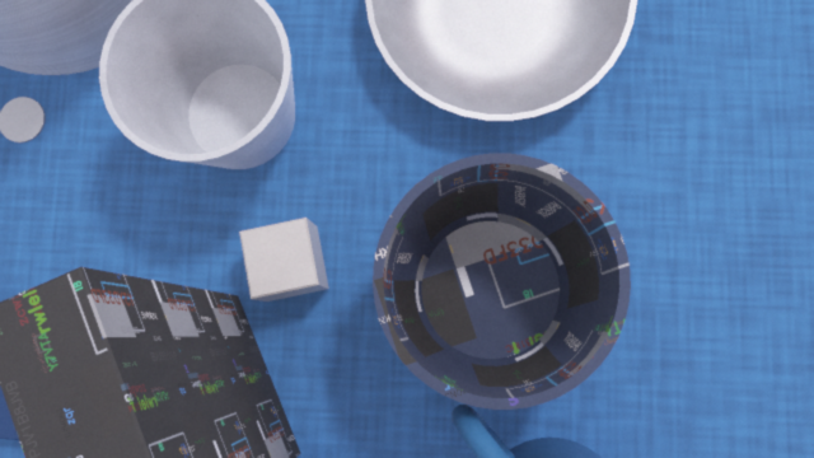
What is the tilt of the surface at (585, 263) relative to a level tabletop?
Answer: ~79 degrees
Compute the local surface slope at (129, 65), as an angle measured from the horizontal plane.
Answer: ~80 degrees
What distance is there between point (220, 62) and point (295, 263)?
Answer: ~122 mm
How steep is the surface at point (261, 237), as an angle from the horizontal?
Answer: ~0 degrees
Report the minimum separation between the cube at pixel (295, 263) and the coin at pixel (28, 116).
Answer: ~134 mm
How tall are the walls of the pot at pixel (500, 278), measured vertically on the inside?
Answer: ~76 mm
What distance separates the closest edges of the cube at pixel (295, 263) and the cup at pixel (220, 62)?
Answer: ~33 mm
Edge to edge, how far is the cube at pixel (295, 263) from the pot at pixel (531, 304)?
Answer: ~35 mm
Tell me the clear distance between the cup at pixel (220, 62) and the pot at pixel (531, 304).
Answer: ~67 mm
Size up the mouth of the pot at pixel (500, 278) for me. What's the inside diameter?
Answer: ~96 mm
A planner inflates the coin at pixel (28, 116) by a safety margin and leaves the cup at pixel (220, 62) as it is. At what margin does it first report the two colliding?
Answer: ~76 mm
